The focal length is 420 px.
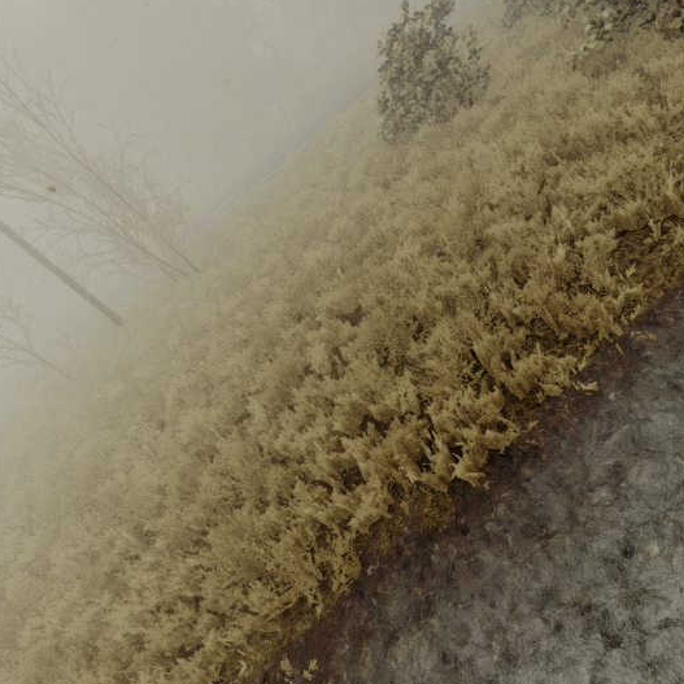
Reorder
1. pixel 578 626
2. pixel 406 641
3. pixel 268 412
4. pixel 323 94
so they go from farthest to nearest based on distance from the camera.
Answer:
pixel 323 94, pixel 268 412, pixel 406 641, pixel 578 626

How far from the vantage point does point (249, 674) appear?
148 inches

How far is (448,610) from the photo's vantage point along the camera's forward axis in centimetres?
323

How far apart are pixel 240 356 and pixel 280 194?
8.34 metres

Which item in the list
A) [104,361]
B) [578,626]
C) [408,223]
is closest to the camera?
[578,626]

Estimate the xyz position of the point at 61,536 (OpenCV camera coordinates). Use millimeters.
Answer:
(-4654, 3208, 6901)

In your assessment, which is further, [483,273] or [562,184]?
[562,184]

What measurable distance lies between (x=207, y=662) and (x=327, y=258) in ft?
20.5

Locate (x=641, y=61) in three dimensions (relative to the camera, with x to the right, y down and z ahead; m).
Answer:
(4.19, -3.94, 5.77)

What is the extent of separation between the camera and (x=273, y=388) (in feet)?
18.0

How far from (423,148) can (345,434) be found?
6.53 metres

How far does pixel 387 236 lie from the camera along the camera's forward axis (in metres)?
6.95

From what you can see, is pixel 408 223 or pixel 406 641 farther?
pixel 408 223

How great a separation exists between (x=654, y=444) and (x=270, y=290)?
725 centimetres

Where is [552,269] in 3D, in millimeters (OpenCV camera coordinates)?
(2221, -782, 4457)

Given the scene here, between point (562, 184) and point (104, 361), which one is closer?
point (562, 184)

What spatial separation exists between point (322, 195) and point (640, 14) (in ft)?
23.8

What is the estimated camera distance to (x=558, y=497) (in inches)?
129

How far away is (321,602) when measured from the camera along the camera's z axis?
3.66 m

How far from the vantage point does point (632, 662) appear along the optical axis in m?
2.59

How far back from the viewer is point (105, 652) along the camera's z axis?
14.2 ft
